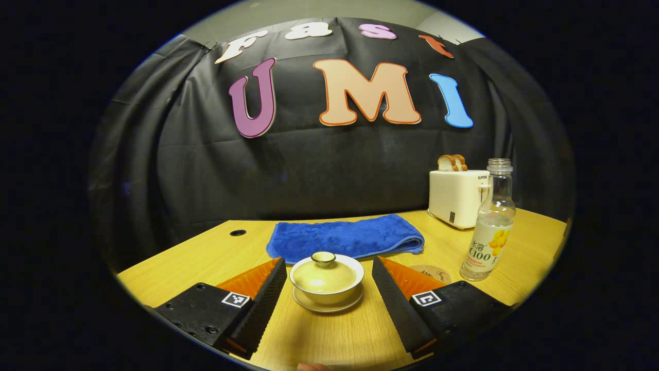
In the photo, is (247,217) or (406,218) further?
(247,217)

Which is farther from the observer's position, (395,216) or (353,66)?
(353,66)

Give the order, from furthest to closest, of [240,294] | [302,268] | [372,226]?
[372,226] → [302,268] → [240,294]

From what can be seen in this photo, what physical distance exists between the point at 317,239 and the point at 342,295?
174 millimetres

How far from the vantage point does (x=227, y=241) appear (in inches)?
14.19

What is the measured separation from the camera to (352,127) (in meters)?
0.475

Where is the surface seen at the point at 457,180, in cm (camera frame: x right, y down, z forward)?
(30.1, -2.6, 29.8)

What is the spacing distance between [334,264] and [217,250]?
0.319 m

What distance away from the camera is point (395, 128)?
0.468 m

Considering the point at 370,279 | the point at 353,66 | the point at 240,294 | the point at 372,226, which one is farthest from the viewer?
the point at 353,66

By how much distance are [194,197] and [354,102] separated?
71.3 cm

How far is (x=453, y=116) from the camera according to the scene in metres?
0.437

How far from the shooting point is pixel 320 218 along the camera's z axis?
1.770 feet

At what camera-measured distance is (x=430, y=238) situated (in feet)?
0.982

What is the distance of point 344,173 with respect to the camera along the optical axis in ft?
1.654

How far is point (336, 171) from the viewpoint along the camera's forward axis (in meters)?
0.503

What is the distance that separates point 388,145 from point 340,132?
0.526 ft

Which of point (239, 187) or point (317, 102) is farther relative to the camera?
point (239, 187)

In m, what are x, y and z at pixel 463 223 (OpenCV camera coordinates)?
(0.310, 0.086, 0.279)

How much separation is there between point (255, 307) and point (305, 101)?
0.567 metres

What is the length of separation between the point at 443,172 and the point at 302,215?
0.463 m

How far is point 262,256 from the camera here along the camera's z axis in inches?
11.63

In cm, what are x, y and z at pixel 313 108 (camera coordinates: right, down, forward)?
(-4.9, -29.7, 46.5)
